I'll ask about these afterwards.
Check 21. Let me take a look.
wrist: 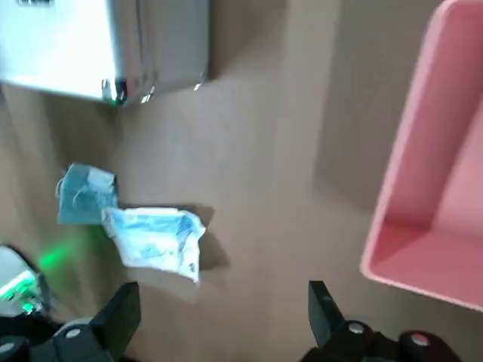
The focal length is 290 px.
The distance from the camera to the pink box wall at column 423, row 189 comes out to 323 mm.
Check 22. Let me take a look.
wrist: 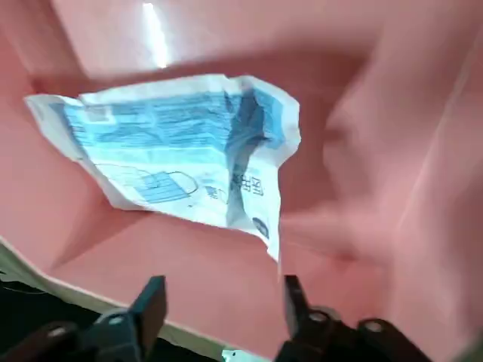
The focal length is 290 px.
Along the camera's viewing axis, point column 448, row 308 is 122 mm out.
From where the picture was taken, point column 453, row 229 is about 127 mm away.
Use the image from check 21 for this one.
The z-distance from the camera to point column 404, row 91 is 297 mm.
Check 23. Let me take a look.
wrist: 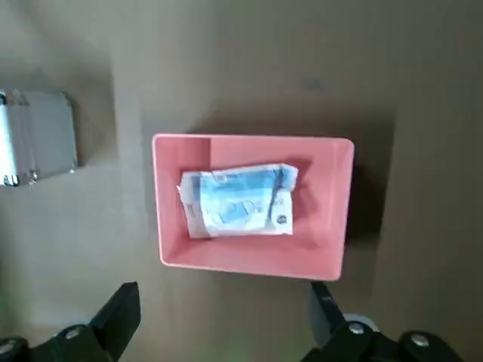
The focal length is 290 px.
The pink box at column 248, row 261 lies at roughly 545 mm from the camera.
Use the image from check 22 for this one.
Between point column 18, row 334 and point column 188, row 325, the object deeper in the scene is point column 18, row 334.
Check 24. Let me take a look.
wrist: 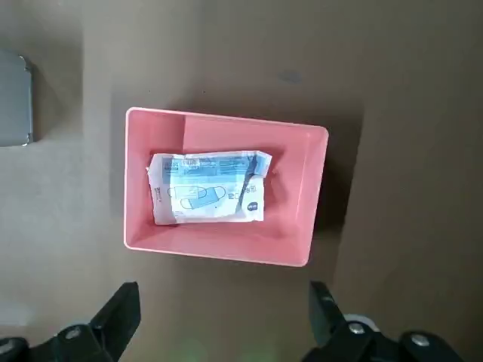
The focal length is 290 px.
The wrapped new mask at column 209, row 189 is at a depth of 557 mm.
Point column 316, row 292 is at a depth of 127 mm.
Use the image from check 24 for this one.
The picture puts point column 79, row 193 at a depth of 593 mm.
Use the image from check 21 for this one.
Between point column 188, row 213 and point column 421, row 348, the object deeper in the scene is point column 188, row 213.
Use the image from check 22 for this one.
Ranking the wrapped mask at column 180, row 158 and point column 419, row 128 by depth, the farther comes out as the wrapped mask at column 180, row 158.
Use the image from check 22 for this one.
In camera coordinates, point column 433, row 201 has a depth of 157 mm.
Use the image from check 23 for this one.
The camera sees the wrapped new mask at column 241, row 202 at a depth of 565 mm.
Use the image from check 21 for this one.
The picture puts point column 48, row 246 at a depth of 735 mm.
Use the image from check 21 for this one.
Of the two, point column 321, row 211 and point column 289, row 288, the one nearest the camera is point column 321, row 211.
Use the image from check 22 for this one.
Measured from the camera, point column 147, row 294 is 125 mm away.
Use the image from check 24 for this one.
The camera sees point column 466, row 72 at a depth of 525 mm.
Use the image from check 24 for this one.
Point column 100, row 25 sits 525 mm from the camera.
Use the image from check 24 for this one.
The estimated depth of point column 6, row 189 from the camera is 594 mm.
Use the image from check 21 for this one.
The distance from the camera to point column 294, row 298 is 475 mm.
